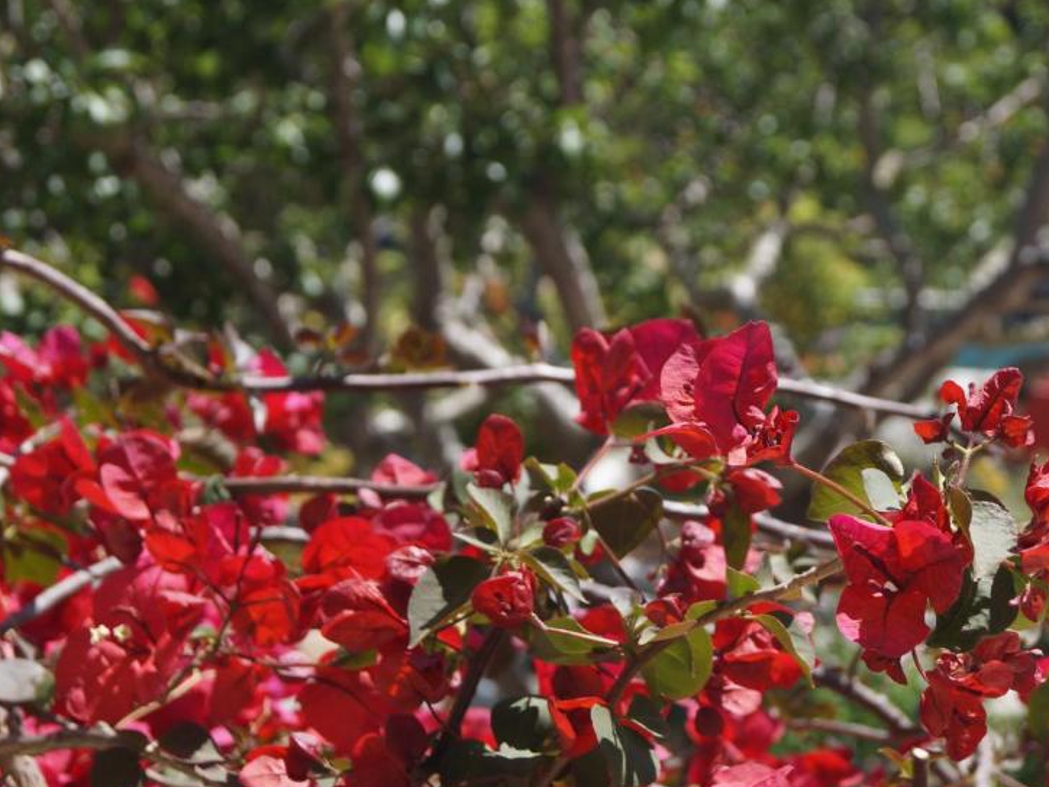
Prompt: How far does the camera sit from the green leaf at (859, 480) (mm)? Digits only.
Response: 651

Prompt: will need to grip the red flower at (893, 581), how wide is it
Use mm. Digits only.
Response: 38

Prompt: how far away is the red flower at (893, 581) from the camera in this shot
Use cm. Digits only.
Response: 61.1

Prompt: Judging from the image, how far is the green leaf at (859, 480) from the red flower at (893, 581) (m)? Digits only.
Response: 0.048

